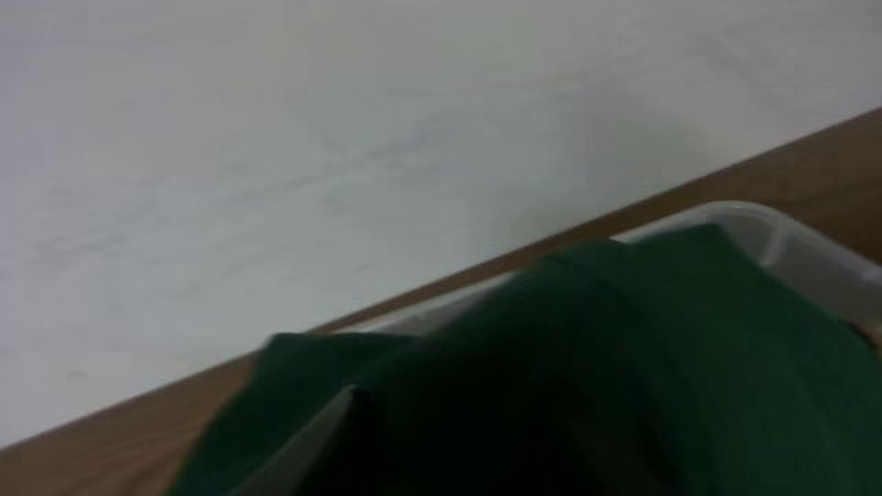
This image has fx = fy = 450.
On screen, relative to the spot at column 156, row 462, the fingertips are higher.
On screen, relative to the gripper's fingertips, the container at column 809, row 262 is higher.
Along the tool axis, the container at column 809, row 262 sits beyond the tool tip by 115mm.
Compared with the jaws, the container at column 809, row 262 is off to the right.
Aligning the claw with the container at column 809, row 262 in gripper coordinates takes 173mm right and 26mm down.
